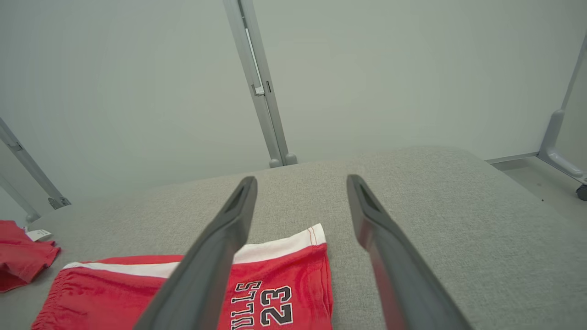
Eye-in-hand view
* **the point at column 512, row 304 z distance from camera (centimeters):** 18.7
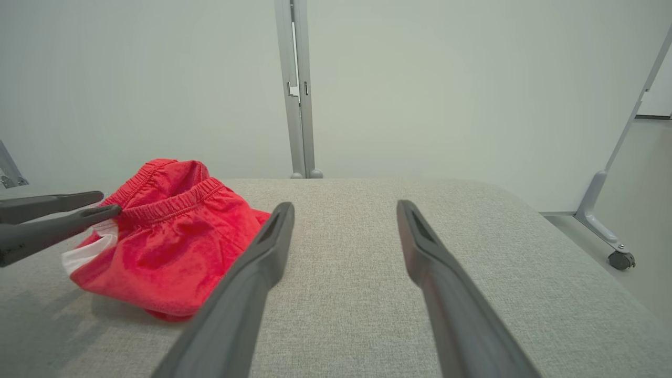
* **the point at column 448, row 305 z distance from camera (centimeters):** 6.3
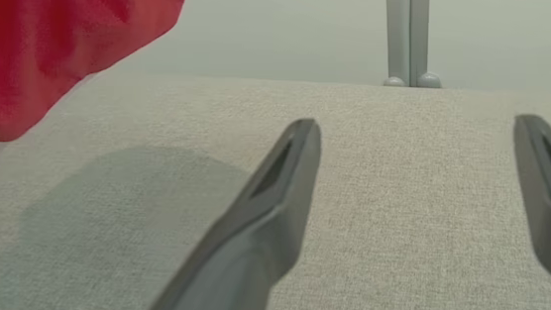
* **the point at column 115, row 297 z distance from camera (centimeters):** 29.4
